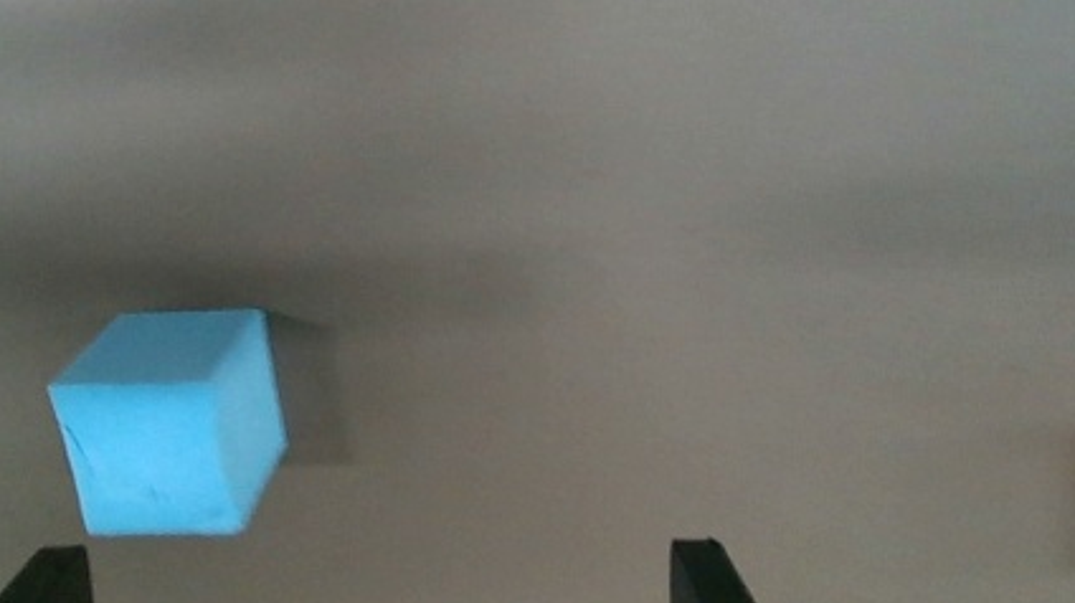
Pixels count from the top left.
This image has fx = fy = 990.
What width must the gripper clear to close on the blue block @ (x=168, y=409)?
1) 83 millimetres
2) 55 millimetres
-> 1) 83 millimetres
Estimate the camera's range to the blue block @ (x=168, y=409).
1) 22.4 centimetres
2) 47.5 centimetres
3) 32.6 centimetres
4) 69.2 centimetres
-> 3) 32.6 centimetres
